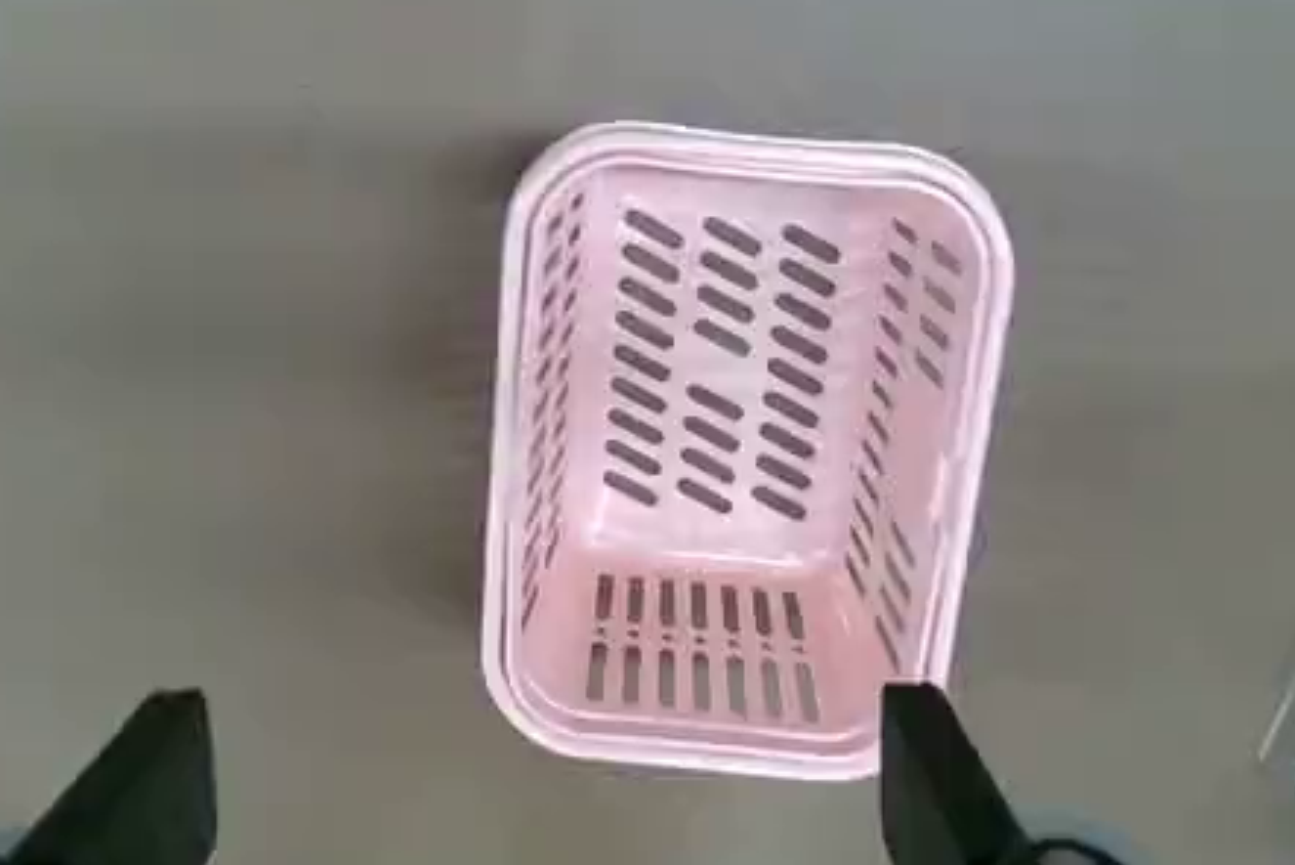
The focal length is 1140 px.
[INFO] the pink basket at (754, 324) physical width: 7.8 inches
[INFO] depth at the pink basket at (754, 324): 23.9 inches
